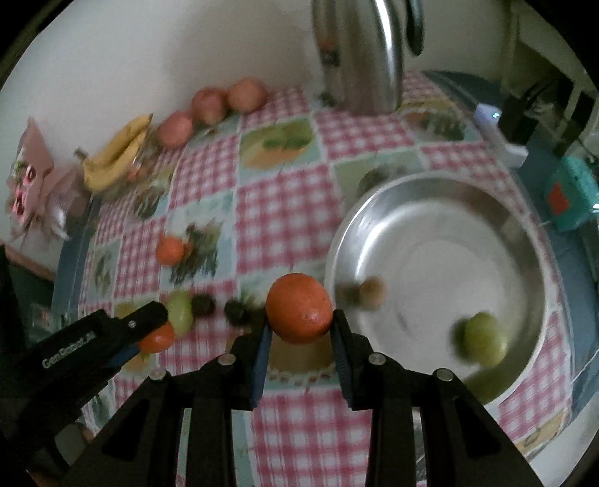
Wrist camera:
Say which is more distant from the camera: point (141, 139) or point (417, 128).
The farther one is point (141, 139).
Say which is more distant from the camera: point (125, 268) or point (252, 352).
The farther one is point (125, 268).
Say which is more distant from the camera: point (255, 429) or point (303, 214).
The farther one is point (303, 214).
